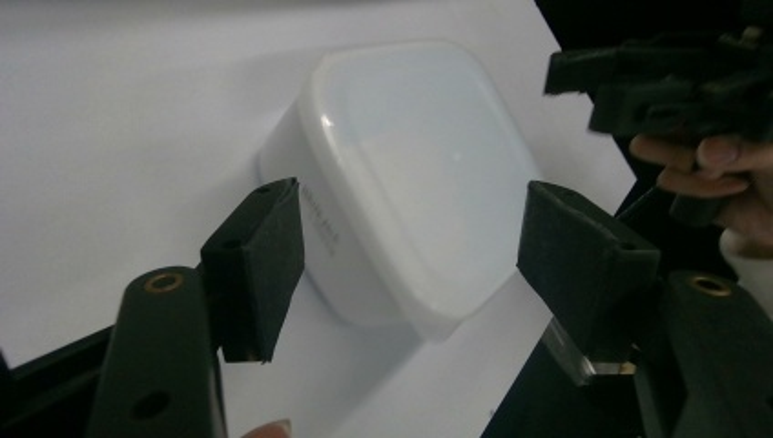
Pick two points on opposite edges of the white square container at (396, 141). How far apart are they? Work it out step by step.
Physical size ≈ 10.9 cm
Opposite edges: (339, 53), (470, 316)
Size in pixels = sqrt((470 - 339)^2 + (316 - 53)^2) = 294 px
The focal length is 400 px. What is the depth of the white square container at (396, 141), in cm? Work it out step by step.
Distance = focal length * physical size / size in pixels = 400 * 10.9 / 294 = 14.8 cm
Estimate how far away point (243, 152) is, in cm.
18.3
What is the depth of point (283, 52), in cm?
21.7
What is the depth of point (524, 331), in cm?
27.0
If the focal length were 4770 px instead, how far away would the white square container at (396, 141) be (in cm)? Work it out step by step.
Distance = focal length * physical size / size in pixels = 4770 * 10.9 / 294 = 176.8 cm
